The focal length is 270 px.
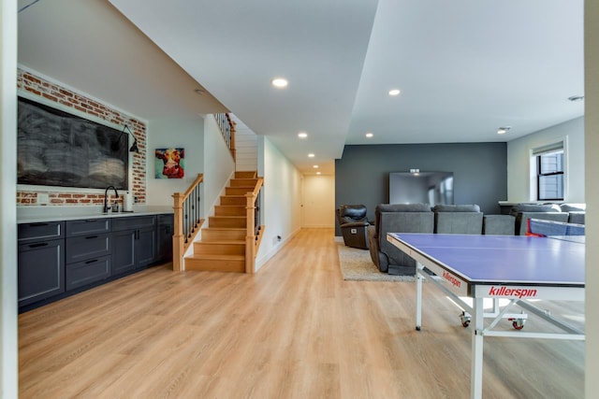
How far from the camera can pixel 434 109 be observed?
4562mm

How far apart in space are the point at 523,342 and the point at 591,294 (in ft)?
6.55

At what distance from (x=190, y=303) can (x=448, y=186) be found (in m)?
6.66

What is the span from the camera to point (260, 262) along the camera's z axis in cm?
429

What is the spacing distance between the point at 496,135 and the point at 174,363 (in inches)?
297

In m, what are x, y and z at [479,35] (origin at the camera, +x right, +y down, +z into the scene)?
(1.62, -1.48, 2.44)

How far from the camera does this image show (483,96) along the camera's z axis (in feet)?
13.0

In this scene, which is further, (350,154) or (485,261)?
(350,154)

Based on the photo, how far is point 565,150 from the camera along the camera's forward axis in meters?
5.22

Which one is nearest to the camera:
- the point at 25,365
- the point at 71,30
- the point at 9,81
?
the point at 9,81

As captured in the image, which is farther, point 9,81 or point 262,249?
point 262,249

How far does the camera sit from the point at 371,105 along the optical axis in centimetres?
429

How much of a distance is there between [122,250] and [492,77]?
17.0 ft

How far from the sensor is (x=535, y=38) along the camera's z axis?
8.18ft

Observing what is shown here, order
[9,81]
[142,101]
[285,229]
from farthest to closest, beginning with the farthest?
1. [285,229]
2. [142,101]
3. [9,81]

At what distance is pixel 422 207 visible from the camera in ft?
12.4

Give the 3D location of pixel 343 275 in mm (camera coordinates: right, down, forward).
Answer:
(611, 1043, 3730)

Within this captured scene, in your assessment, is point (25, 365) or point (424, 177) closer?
point (25, 365)

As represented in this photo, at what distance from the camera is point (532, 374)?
5.32 ft

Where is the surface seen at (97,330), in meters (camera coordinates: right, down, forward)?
(-1.59, 1.04, 2.14)

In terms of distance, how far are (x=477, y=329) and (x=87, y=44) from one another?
12.0ft

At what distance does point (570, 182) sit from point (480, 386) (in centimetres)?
594

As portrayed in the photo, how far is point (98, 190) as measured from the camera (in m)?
3.91
